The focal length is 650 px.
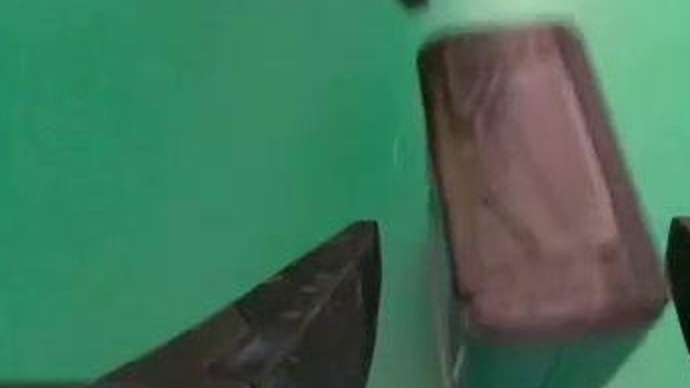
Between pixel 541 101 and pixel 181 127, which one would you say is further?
pixel 181 127

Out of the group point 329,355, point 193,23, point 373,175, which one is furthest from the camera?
point 193,23

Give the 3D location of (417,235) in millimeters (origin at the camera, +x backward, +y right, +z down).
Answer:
(-163, 18, 10)

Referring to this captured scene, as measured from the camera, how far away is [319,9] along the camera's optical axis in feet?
0.677

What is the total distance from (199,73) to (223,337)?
0.459 feet

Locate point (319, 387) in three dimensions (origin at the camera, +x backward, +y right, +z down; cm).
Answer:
(-7.9, -0.3, 2.2)

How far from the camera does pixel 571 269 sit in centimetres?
8.3

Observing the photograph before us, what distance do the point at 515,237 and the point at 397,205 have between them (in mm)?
82

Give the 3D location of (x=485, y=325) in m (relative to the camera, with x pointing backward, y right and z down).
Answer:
(-0.082, 0.018, 0.017)

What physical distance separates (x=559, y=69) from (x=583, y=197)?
0.074 feet

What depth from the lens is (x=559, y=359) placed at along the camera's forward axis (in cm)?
9.3

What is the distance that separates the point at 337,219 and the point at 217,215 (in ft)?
0.101

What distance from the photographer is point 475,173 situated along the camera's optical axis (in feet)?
0.300

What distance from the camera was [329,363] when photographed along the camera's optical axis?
0.268 feet

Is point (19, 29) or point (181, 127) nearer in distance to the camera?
point (181, 127)

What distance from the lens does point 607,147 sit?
0.090 metres

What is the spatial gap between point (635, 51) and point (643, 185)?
47 mm

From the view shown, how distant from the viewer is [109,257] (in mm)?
173

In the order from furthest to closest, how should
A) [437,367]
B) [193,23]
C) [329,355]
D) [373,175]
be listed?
1. [193,23]
2. [373,175]
3. [437,367]
4. [329,355]

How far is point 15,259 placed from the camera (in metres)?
0.176

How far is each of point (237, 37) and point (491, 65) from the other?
12.2 cm

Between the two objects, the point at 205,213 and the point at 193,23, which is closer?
the point at 205,213

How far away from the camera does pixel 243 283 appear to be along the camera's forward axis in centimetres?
16.4
